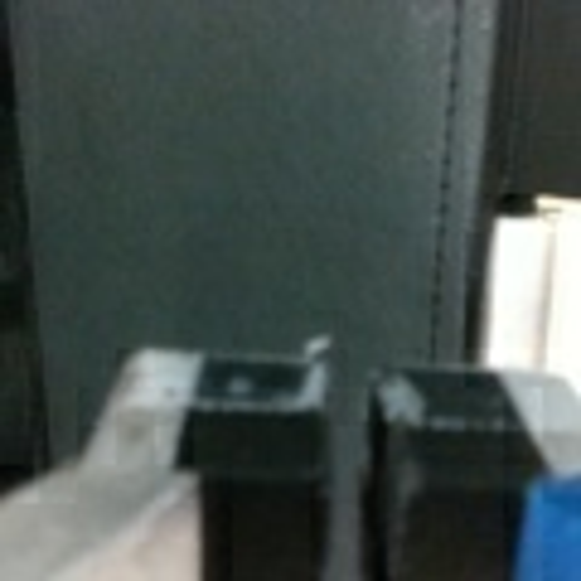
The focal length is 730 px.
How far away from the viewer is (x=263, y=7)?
0.422 feet

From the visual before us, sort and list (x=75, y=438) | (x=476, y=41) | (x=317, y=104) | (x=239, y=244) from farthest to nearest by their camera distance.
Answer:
1. (x=75, y=438)
2. (x=239, y=244)
3. (x=317, y=104)
4. (x=476, y=41)

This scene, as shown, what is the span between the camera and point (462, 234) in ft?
0.353

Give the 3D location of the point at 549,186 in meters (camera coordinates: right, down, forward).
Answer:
(0.035, -0.019, 0.111)

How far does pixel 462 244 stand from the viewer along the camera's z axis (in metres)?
0.108

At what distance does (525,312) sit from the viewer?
0.107m

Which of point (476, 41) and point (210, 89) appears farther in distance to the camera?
point (210, 89)

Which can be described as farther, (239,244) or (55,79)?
(55,79)

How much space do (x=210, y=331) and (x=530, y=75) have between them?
0.285 feet

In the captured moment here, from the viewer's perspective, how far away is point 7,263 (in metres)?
0.380

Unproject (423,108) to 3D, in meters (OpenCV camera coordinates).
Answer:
(0.016, -0.030, 0.107)

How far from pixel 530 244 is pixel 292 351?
2.10 inches

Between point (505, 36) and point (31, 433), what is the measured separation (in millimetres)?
389

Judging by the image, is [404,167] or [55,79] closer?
[404,167]

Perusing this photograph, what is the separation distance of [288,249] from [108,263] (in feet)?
0.255

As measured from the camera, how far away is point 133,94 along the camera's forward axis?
0.554ft

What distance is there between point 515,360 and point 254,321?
58mm

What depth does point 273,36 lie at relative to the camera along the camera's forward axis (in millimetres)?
128

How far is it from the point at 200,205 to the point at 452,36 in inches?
2.78

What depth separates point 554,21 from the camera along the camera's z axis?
107 millimetres

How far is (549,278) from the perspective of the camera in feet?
0.337

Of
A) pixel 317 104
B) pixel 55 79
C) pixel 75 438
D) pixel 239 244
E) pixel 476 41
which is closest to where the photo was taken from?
pixel 476 41

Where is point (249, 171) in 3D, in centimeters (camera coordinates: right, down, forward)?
(-1.2, -2.7, 14.0)
